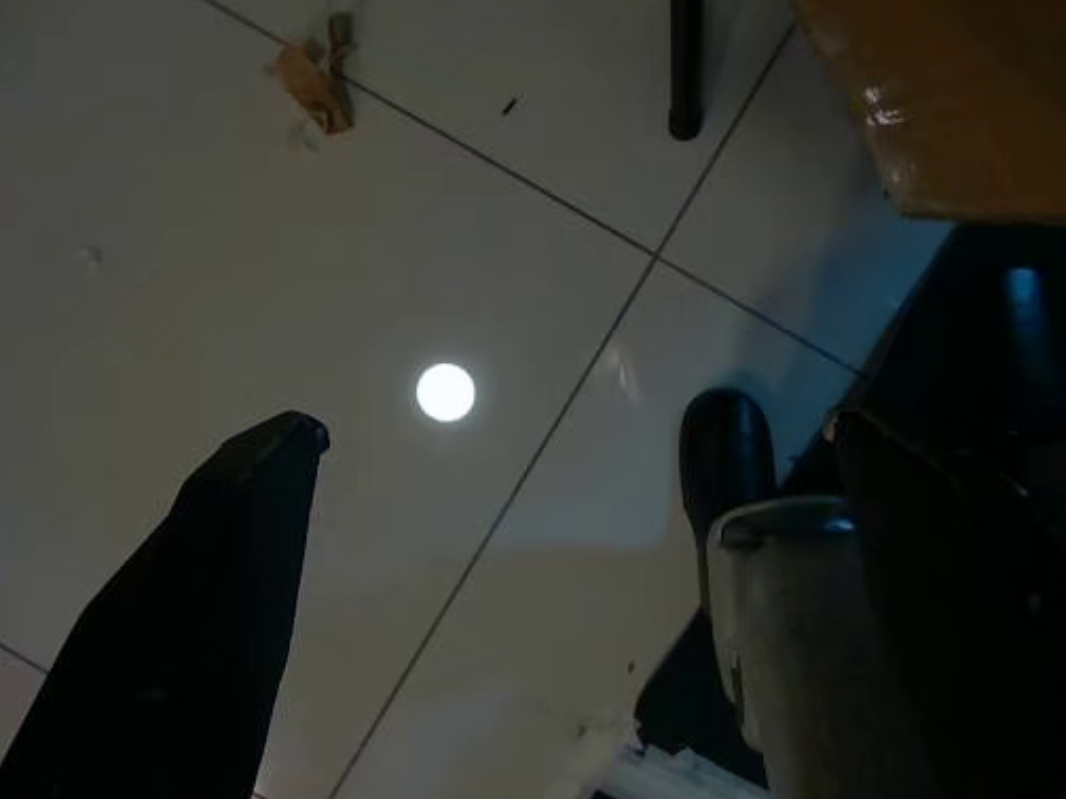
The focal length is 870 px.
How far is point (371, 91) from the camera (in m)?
0.665
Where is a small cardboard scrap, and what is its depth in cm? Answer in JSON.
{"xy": [309, 75], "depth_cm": 66.9}
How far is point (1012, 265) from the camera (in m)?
0.640
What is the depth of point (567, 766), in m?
0.724
